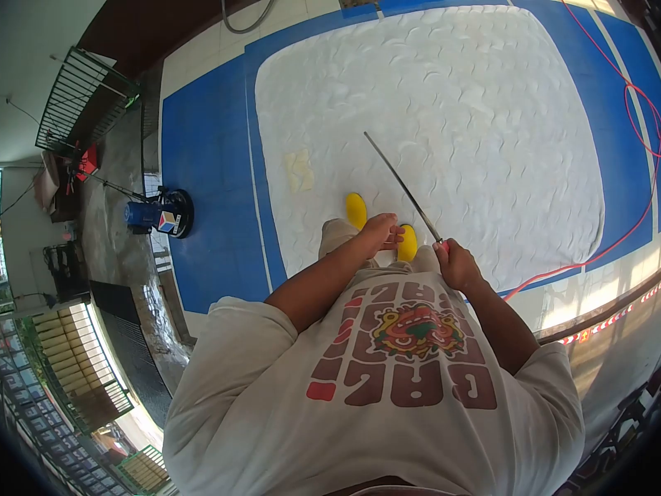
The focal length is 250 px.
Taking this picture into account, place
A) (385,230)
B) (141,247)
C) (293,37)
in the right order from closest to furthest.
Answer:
(385,230) → (293,37) → (141,247)

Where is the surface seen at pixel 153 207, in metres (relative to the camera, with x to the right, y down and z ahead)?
(-1.231, -0.235, 1.437)

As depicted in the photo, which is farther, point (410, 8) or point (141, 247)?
point (141, 247)

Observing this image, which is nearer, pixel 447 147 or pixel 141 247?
pixel 447 147

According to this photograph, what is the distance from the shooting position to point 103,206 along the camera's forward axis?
2158 mm

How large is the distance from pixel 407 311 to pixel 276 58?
5.320 feet

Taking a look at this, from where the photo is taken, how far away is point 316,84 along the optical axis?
4.011 ft

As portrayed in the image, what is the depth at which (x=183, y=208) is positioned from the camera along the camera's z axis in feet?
5.38

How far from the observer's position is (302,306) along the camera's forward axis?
381mm

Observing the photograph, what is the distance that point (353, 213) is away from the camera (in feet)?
3.93

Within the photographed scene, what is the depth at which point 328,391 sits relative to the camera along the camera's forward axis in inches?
8.19

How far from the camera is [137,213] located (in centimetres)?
131.8

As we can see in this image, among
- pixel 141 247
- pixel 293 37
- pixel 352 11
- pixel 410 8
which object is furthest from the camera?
pixel 141 247

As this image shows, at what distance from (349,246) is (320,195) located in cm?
90.2

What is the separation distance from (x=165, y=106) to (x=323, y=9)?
1551 mm

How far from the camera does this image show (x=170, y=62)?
1505 millimetres

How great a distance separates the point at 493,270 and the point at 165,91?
2.81m

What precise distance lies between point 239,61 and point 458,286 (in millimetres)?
1873

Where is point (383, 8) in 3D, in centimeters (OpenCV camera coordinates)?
(35.4, -146.4, 101.7)

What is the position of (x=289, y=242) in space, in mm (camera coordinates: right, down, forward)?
(-243, -30, 1487)

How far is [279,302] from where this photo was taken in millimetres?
377

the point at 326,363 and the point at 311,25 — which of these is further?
the point at 311,25

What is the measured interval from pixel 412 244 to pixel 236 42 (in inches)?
73.45
